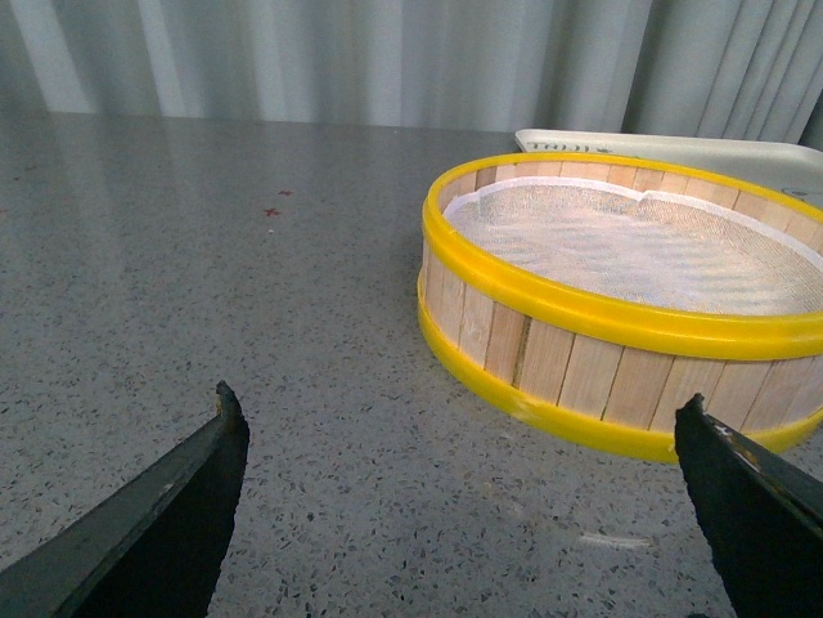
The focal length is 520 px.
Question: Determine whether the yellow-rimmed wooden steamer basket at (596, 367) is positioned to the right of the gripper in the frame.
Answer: Yes.

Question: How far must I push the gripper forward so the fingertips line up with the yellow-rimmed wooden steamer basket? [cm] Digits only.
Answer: 8.1

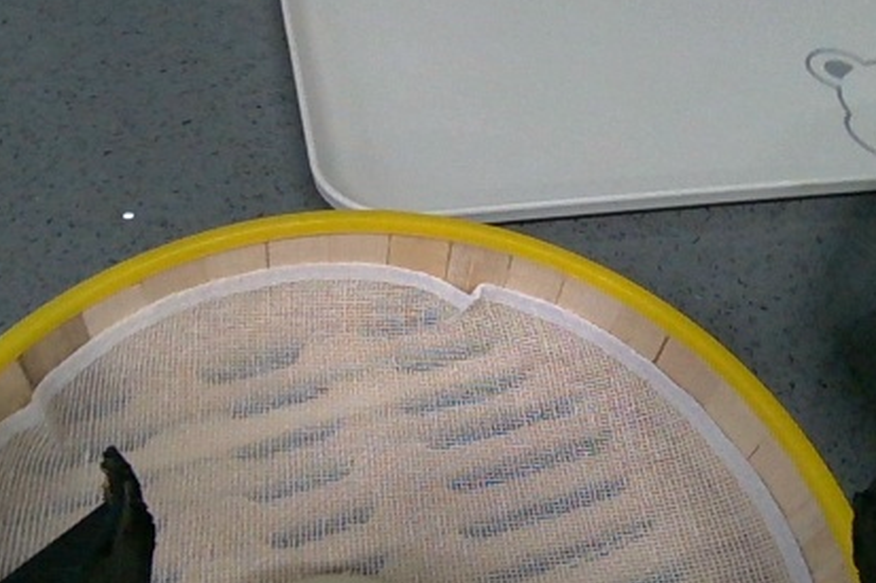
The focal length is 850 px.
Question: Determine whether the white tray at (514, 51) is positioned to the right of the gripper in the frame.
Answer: Yes.

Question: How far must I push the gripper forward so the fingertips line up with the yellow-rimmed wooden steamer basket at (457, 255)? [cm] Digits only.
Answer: 14.5

